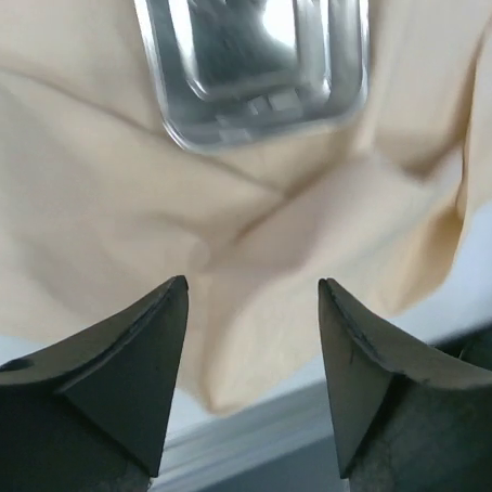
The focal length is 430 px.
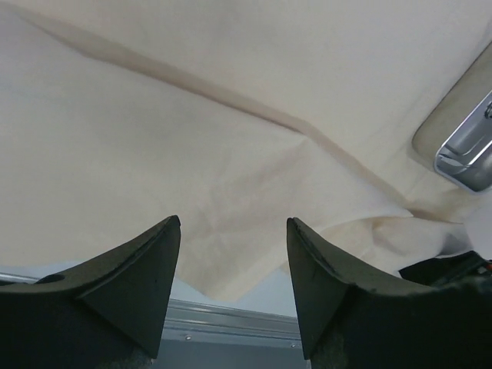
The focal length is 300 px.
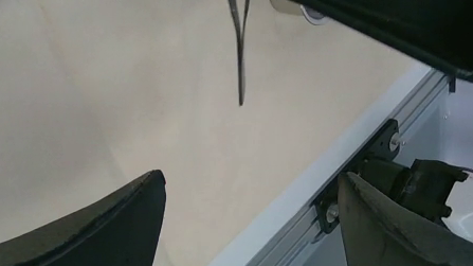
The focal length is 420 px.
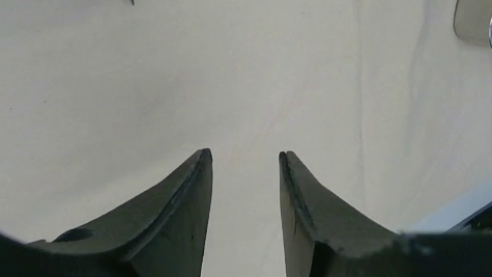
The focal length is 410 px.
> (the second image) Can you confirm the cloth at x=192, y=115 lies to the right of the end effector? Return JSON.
{"answer": false}
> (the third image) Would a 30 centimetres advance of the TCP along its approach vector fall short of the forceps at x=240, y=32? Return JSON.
{"answer": false}
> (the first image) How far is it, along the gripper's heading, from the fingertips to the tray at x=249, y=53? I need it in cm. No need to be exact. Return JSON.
{"answer_cm": 22}
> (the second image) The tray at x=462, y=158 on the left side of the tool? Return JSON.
{"answer": false}
